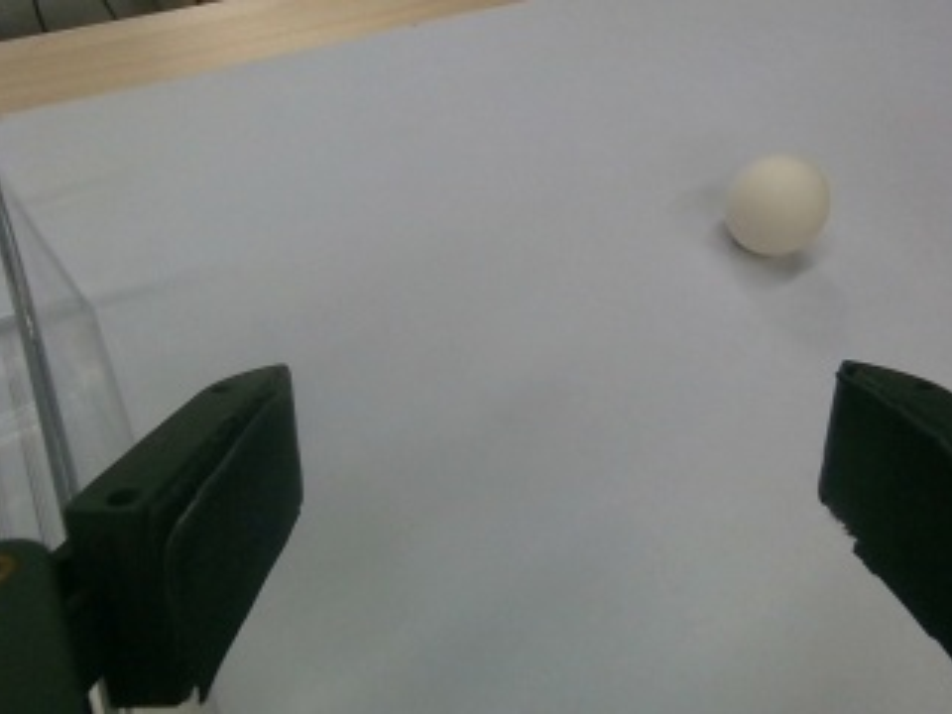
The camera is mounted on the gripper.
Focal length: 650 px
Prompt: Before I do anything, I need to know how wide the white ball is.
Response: Approximately 38 millimeters.

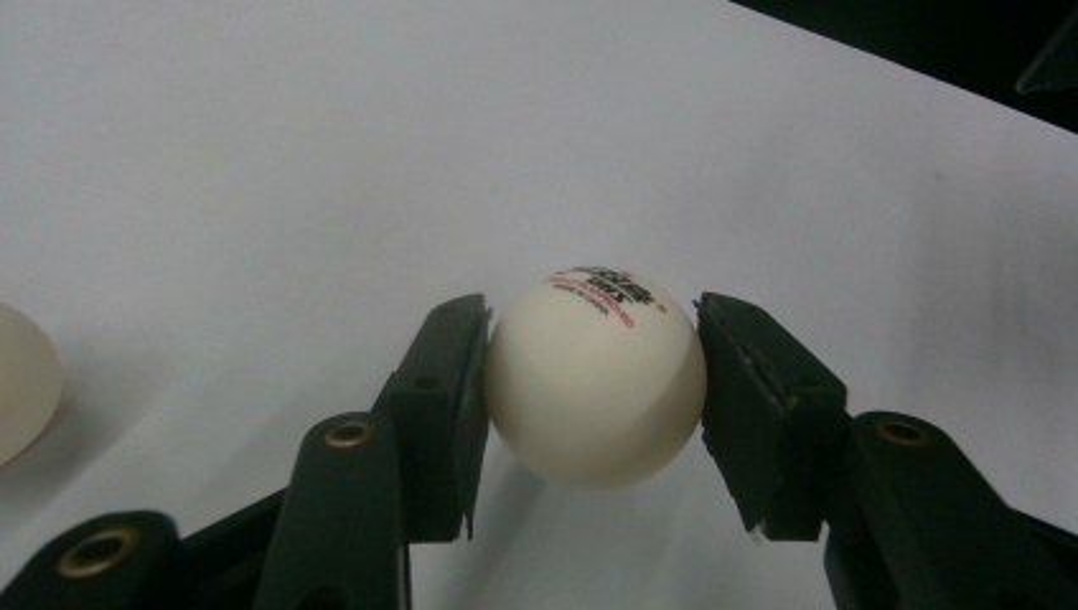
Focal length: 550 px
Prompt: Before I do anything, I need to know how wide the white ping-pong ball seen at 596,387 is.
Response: Approximately 32 millimeters.

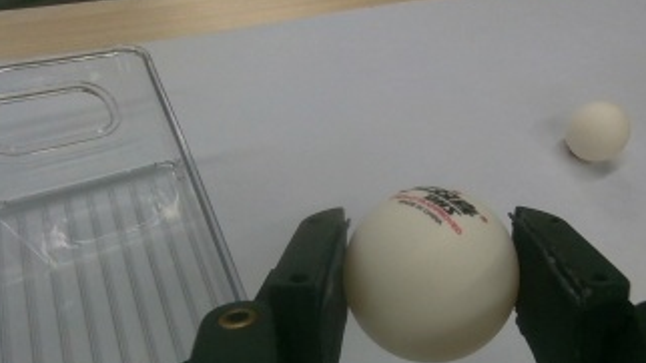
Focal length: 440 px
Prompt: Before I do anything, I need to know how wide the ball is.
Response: Approximately 33 millimeters.

